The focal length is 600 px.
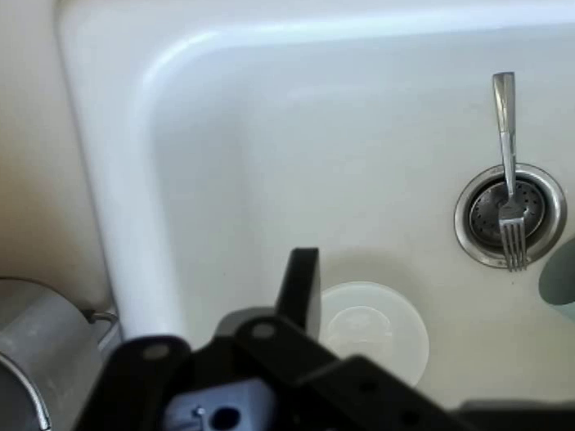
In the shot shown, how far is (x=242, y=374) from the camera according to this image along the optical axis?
0.114 m

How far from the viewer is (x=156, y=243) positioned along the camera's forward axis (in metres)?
0.425

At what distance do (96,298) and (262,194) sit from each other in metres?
0.189

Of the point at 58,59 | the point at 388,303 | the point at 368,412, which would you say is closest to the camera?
the point at 368,412

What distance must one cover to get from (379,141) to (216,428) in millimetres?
460

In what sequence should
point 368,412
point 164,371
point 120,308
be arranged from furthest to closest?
point 120,308 > point 164,371 > point 368,412

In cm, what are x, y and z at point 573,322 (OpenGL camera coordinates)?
(26.9, -10.2, -53.9)

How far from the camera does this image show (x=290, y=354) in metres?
0.110

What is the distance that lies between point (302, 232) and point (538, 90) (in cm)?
26.0

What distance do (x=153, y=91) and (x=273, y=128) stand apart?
18.1 centimetres

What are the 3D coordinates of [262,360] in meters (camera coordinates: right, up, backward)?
(-0.004, -0.026, -0.109)

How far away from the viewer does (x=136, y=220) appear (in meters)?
0.417

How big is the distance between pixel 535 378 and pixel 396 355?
153 mm

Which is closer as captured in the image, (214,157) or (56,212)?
(56,212)

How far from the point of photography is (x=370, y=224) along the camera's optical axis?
583mm

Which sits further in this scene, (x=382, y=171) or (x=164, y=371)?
(x=382, y=171)

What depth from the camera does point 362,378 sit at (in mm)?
94

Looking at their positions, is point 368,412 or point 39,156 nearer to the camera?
point 368,412

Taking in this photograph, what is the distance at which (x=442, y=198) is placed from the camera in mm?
567

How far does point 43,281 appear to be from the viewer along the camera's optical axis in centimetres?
45.0

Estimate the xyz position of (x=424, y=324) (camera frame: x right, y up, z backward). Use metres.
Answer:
(0.142, -0.113, -0.611)

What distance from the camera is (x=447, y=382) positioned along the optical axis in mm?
626

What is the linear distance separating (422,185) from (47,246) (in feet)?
1.057
